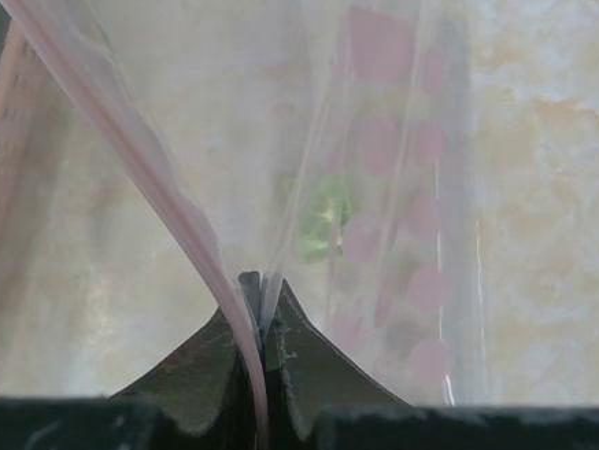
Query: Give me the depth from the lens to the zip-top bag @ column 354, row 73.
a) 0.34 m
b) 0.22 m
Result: a) 0.34 m
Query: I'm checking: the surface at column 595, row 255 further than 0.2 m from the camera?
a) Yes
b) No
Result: a) Yes
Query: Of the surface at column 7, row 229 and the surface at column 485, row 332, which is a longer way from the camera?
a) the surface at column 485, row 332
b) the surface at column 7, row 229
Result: a) the surface at column 485, row 332
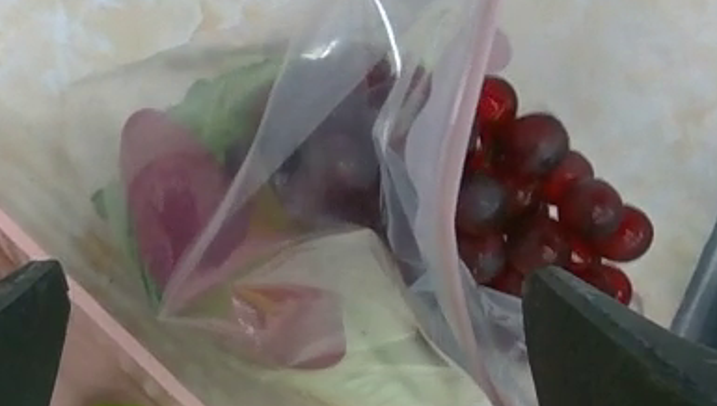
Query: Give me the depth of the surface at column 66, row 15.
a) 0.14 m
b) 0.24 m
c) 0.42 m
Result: c) 0.42 m
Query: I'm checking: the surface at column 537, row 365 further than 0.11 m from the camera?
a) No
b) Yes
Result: b) Yes
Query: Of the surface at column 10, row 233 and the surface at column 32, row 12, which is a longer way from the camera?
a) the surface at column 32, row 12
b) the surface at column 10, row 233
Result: a) the surface at column 32, row 12
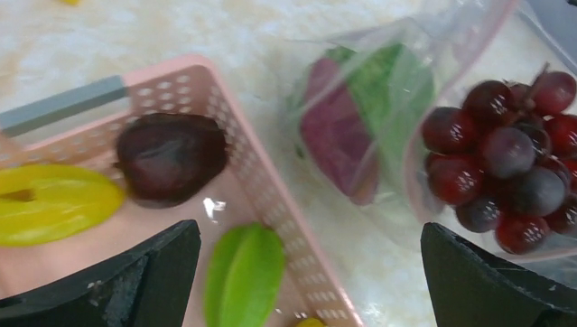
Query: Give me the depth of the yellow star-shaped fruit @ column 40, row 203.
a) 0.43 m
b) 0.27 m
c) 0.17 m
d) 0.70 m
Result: b) 0.27 m
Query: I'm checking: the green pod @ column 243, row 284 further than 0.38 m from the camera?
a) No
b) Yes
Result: a) No
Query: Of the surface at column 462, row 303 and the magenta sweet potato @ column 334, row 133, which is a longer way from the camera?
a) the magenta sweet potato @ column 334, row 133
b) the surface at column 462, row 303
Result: a) the magenta sweet potato @ column 334, row 133
